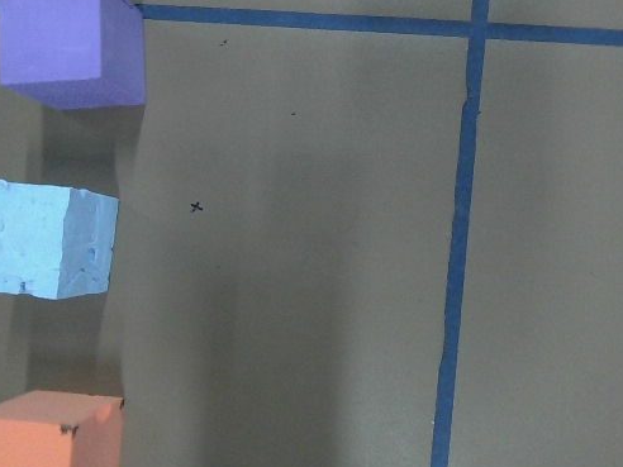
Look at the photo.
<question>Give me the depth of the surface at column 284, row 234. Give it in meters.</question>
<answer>0.367 m from the camera.</answer>
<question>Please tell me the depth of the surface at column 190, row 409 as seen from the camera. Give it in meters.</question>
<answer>I'd estimate 0.372 m.</answer>
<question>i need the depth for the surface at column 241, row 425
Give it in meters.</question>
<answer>0.368 m.</answer>
